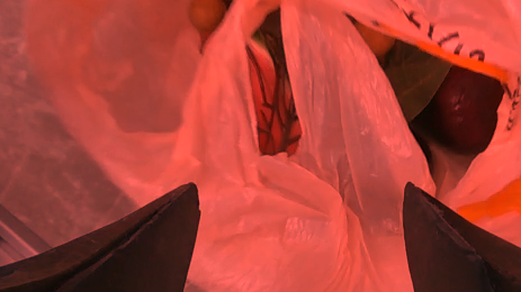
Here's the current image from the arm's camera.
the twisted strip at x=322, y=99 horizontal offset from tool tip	right: 0.3 inches
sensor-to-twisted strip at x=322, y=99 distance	7.9 inches
